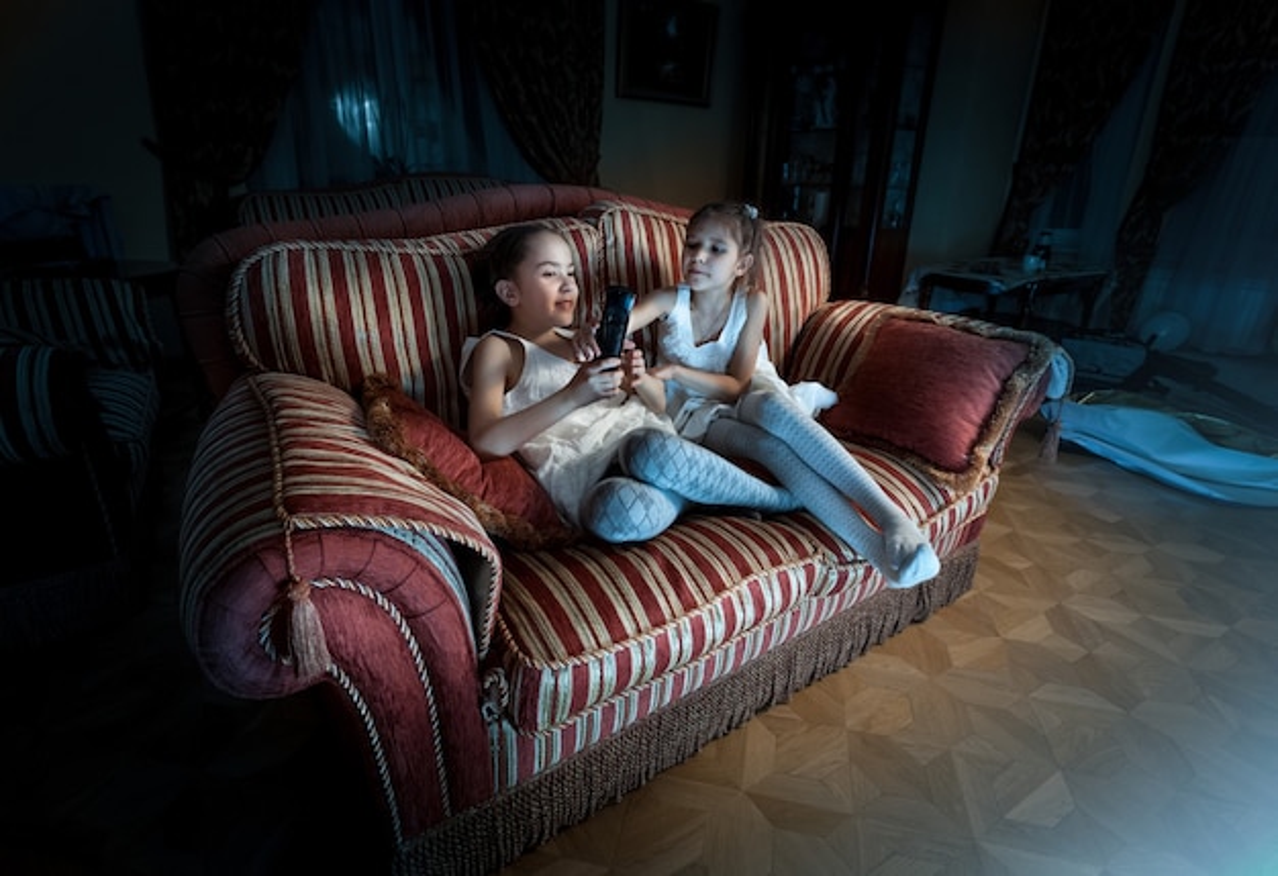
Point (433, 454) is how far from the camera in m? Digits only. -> 1.47
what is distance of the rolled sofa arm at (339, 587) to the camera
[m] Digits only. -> 1.17
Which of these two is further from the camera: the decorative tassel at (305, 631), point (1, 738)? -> point (1, 738)
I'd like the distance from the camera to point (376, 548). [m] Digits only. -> 1.18
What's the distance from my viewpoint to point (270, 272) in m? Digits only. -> 1.70
